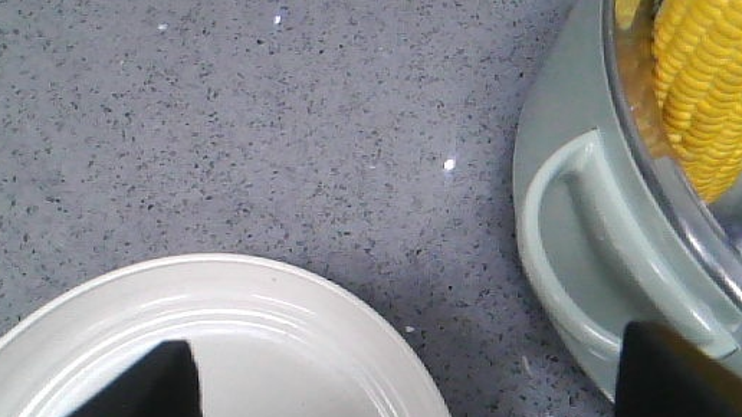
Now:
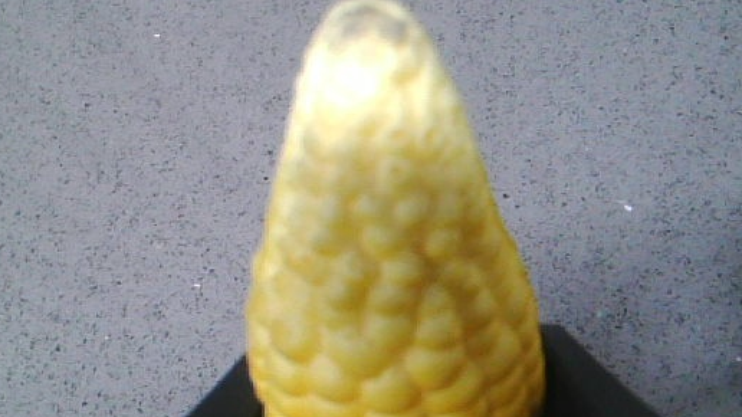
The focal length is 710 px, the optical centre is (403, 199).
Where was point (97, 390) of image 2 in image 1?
out of view
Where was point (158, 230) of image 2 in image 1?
out of view
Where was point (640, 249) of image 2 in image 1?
[396, 94]
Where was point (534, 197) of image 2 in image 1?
[290, 44]
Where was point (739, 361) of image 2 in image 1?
[487, 194]
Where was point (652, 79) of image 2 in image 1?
out of view
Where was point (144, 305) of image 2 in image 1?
out of view
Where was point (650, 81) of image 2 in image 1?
out of view
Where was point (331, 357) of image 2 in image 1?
moved
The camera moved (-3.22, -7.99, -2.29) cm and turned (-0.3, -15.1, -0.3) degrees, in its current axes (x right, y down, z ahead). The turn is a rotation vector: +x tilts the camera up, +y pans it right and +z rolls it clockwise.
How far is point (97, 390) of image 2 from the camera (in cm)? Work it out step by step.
Match in image 1: out of view, so can't triangulate
Depth by eye ≈ 38.7 cm
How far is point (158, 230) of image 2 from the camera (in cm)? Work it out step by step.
Match in image 1: out of view, so can't triangulate
Depth by eye ≈ 42.0 cm
